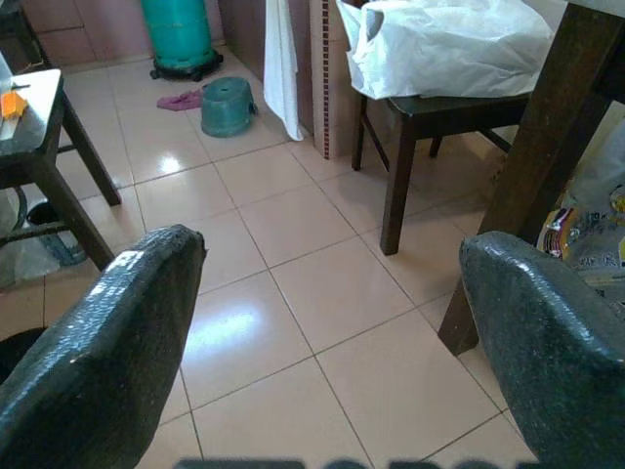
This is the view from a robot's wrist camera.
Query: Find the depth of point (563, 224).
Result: 89.7 cm
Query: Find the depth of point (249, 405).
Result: 80.9 cm
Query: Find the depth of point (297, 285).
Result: 99.9 cm
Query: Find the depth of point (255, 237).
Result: 111.3 cm
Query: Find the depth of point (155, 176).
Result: 132.4 cm
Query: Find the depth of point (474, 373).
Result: 83.6 cm
